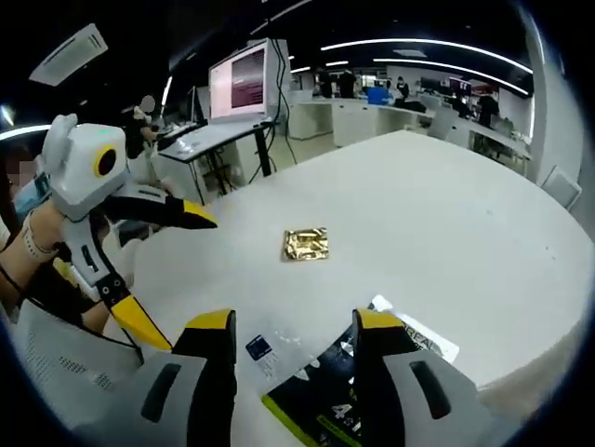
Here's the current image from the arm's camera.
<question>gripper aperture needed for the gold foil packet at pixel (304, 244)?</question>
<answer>A gripper closing on the gold foil packet at pixel (304, 244) needs an opening of about 0.062 metres.</answer>
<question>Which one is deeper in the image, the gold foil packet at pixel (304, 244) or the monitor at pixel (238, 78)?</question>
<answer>Of the monitor at pixel (238, 78) and the gold foil packet at pixel (304, 244), the more remote from the camera is the monitor.</answer>
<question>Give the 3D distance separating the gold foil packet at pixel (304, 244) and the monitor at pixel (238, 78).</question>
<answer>The distance from the gold foil packet at pixel (304, 244) to the monitor at pixel (238, 78) is 0.542 metres.</answer>
